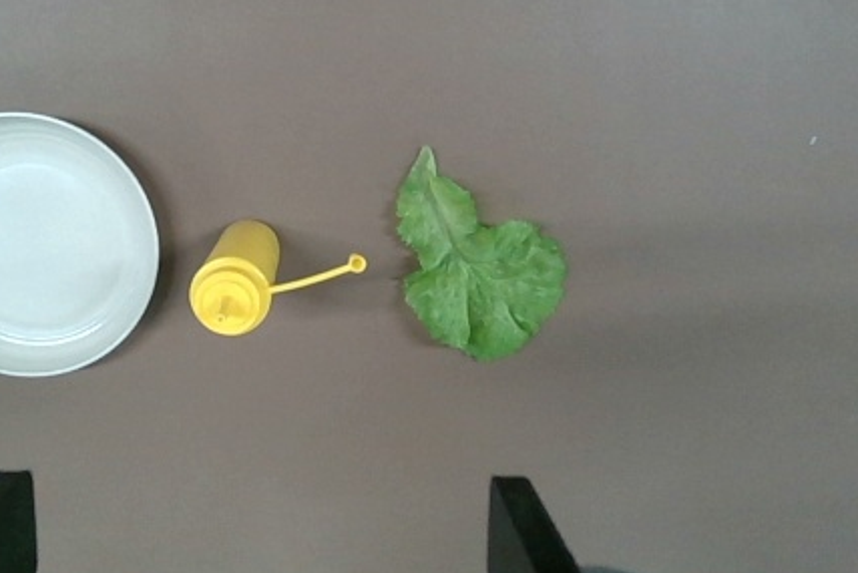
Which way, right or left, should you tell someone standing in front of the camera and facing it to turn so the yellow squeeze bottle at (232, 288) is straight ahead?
Right.
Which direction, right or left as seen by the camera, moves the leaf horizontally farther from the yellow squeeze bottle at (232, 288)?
Right.
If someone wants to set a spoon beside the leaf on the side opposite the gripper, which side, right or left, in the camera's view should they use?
Right.
